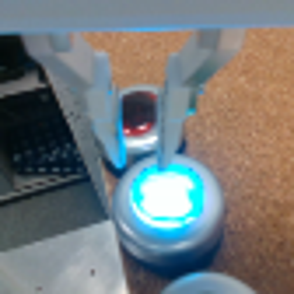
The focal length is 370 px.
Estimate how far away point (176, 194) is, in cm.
20.8
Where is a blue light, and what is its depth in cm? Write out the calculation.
Location: (173, 197)
Opposite edges: (131, 196), (201, 196)
Span in the image = 201 - 131 = 70 px
Physical span ≈ 4.0 cm
Distance = focal length × physical span / span in the image = 370 × 4.0 / 70 = 21.1 cm
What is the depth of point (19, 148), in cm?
189.8
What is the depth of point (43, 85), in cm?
158.0
